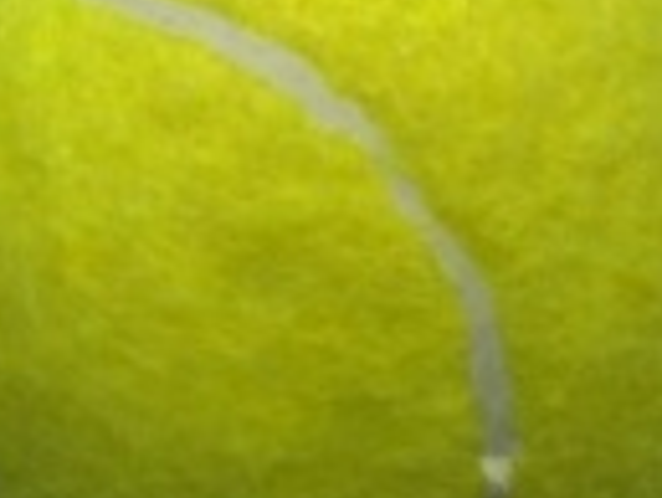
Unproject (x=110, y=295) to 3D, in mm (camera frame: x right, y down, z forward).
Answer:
(-12, 2, 60)

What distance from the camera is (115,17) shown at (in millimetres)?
60

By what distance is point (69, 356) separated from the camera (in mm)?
61

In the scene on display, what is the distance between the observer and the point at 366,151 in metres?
0.058

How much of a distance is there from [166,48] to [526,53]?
0.019 meters

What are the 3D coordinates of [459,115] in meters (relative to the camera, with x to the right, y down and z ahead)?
(0.006, -0.007, 0.059)

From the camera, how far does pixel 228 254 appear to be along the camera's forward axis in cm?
5.9

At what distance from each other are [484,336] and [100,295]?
21 millimetres

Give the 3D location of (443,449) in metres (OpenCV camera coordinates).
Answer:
(0.006, 0.011, 0.062)

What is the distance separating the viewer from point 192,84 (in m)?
0.058

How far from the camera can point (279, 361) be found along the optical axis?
2.35 inches

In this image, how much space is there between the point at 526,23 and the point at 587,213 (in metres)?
0.011

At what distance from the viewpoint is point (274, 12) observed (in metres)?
0.058

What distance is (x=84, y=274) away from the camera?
2.36 inches

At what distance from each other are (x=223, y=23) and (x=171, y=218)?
0.011m

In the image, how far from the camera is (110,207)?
5.9 centimetres
